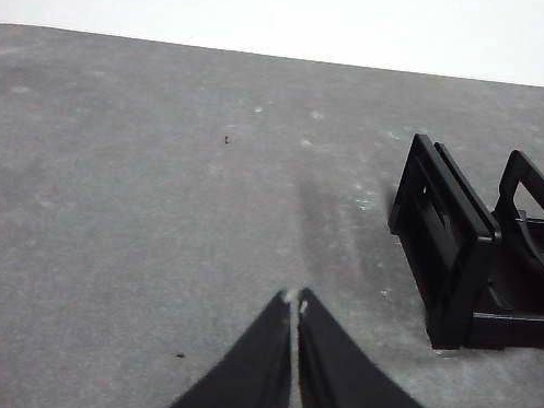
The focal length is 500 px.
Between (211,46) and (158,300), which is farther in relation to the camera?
(211,46)

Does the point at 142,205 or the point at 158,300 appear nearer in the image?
the point at 158,300

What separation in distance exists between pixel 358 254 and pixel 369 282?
0.093ft

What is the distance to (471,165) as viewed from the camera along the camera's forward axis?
0.483 m

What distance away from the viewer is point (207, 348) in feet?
0.876

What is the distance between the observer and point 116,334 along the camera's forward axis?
0.882 ft

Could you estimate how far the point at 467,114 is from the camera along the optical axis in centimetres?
59.6

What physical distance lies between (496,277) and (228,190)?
0.205m

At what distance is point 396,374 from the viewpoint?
26.4 cm

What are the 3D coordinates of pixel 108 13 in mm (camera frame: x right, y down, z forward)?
(-217, -255, 669)

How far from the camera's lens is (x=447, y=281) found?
0.271 m

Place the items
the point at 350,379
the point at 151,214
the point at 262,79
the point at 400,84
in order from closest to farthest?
the point at 350,379
the point at 151,214
the point at 262,79
the point at 400,84

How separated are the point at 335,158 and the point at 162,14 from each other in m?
0.359

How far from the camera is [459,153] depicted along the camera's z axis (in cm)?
50.1

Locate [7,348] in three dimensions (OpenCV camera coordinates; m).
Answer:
(-0.130, 0.071, 0.255)

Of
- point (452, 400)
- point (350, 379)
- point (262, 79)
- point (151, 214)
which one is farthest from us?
point (262, 79)

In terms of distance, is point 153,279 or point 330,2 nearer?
point 153,279

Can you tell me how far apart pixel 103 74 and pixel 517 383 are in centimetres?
50.2

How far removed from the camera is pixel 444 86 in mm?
674

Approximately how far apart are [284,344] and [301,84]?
0.549 metres

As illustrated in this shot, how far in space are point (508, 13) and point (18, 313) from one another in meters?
0.677

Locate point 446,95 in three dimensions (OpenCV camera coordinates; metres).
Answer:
(0.230, -0.143, 0.644)

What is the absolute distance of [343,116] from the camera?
54.8 cm
